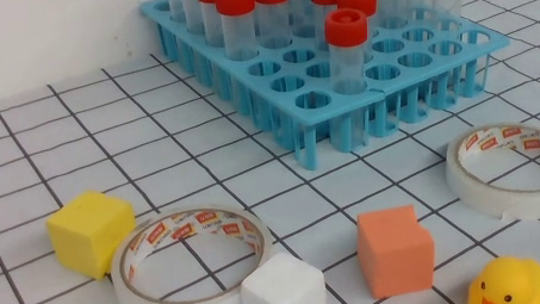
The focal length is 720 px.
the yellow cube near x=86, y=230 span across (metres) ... 0.041
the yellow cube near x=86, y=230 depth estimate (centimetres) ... 42.2
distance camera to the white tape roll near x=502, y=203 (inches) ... 18.8
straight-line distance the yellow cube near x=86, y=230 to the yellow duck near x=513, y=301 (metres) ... 0.243
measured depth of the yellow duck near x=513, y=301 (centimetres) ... 37.2
